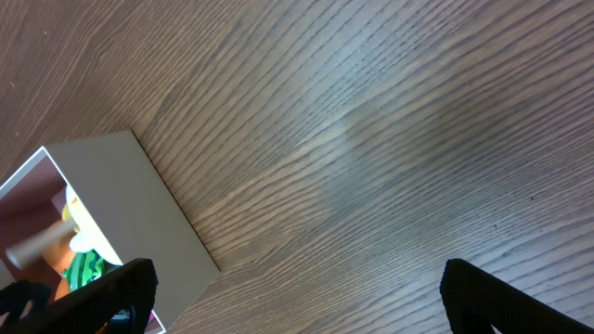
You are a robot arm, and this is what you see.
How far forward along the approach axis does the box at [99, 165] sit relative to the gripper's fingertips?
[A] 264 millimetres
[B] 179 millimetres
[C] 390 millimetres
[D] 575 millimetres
B
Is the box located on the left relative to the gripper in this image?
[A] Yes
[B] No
A
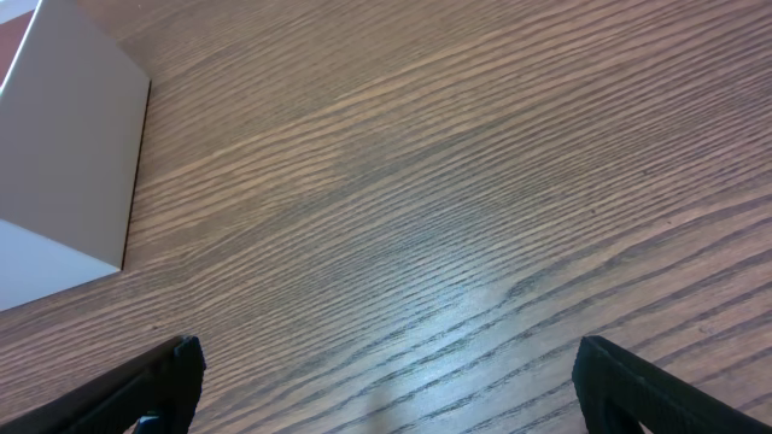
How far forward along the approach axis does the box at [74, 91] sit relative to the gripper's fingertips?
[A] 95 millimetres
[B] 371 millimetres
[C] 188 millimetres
C
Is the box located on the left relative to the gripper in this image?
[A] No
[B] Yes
B
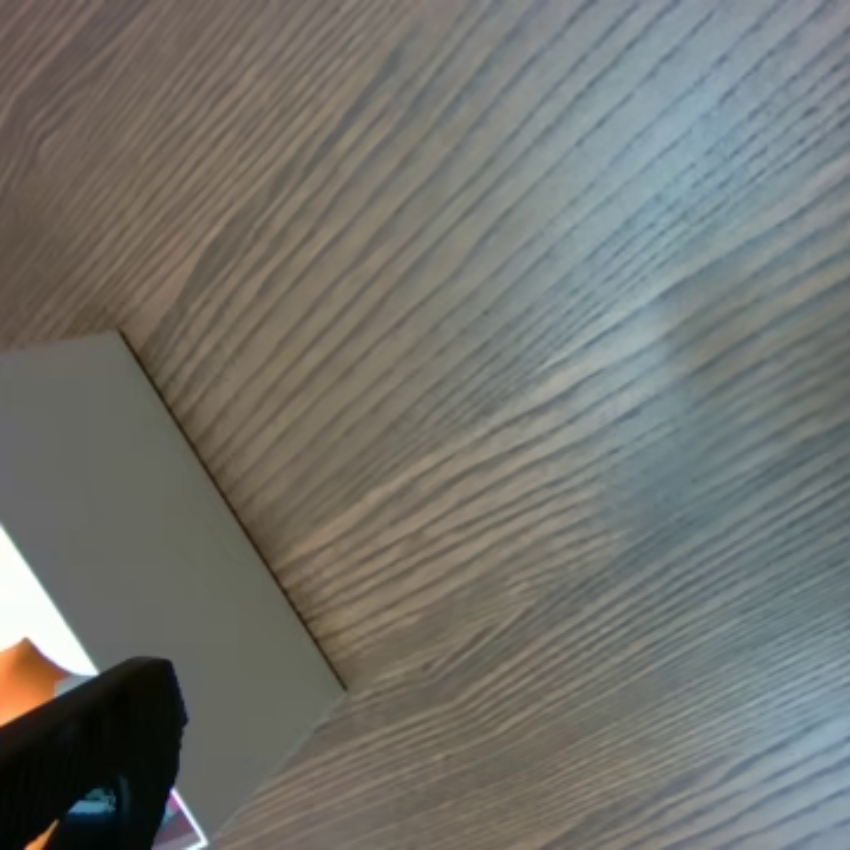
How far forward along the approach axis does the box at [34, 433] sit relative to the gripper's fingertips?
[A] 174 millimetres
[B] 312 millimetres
A
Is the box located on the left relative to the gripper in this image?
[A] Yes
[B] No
A
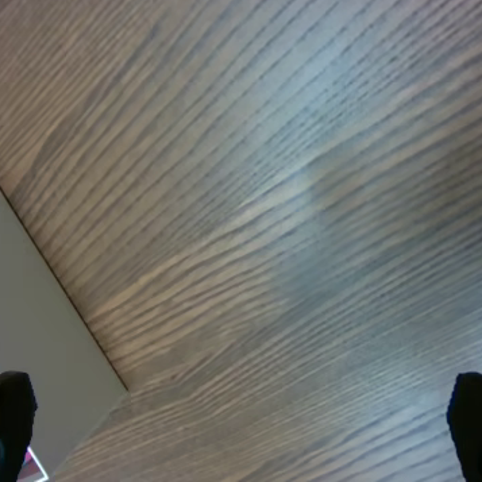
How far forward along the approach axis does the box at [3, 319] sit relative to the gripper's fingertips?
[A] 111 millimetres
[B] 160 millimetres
B
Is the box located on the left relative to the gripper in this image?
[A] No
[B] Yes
B
